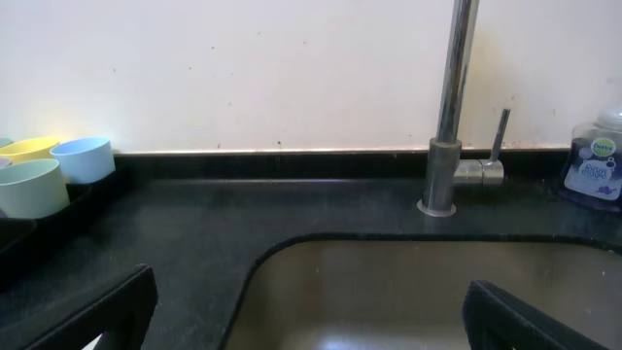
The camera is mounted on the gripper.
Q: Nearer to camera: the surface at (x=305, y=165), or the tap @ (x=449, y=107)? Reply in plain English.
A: The tap @ (x=449, y=107) is the nearer one.
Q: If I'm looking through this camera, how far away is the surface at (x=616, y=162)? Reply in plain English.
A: Maybe 40.9 cm.
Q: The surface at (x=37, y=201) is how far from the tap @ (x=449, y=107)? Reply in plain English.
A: Roughly 51.7 cm.
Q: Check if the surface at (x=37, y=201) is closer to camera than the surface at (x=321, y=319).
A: no
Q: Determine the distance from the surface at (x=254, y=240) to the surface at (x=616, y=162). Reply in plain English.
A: Somewhere around 47.5 cm.
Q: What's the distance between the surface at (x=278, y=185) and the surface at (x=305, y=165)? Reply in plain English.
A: approx 5.4 cm
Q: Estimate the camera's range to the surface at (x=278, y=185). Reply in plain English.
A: Depth: 51.3 cm.
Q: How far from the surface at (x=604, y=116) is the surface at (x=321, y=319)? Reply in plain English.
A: Around 46.1 cm, point to point.
